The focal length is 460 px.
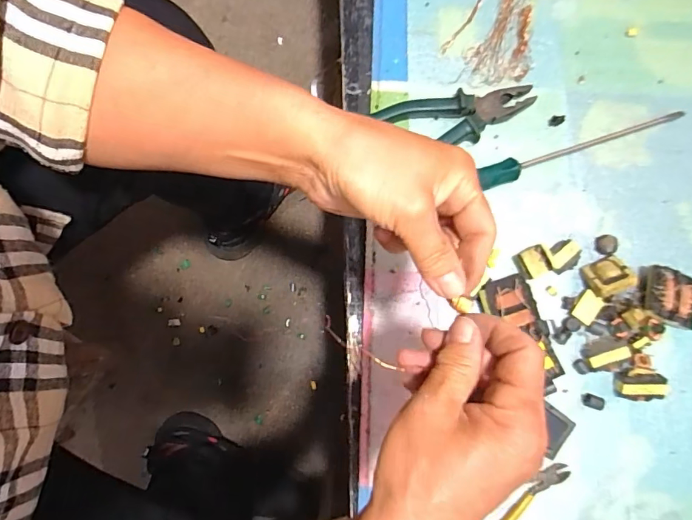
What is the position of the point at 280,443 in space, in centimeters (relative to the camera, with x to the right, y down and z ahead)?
(-10.1, 28.2, 70.9)

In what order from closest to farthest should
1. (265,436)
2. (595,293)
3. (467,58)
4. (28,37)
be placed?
(28,37)
(595,293)
(467,58)
(265,436)

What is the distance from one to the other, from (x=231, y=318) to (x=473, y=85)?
1.623 ft

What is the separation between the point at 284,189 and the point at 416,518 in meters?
0.57

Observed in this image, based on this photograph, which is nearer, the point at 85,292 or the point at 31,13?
the point at 31,13

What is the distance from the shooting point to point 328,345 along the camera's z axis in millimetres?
727

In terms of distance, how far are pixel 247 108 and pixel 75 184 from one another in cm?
18.6

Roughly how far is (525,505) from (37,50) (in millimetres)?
492

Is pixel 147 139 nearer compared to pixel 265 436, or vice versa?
pixel 147 139

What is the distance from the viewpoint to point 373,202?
235mm

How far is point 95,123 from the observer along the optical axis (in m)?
0.25

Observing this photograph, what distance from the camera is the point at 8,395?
0.24 metres

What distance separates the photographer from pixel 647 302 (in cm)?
43.8

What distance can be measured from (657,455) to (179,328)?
0.64 meters

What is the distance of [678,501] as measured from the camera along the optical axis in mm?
425

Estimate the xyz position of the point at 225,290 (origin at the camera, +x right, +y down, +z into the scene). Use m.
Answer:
(-0.196, 0.050, 0.747)

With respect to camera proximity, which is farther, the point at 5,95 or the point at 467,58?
the point at 467,58

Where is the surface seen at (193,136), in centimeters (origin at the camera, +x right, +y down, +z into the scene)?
(-8.4, -6.8, 25.5)

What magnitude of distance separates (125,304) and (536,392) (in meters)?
0.68

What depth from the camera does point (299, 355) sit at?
2.386 feet

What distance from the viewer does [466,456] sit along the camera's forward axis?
205 mm

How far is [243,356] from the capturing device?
0.73 meters

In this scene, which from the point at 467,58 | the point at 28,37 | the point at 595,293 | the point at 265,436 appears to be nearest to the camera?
the point at 28,37
